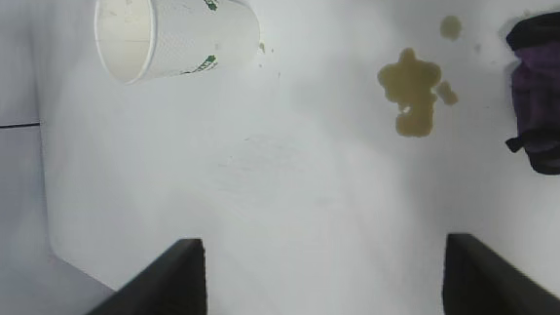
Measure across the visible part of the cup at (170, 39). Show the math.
Actual span ~ 12.5 cm
Edge pixels: (95, 15), (243, 63)
Span in pixels = sqrt((243 - 95)**2 + (63 - 15)**2) = 156 px
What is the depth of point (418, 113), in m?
0.348
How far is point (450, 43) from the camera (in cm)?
32.8
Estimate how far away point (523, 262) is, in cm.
31.1
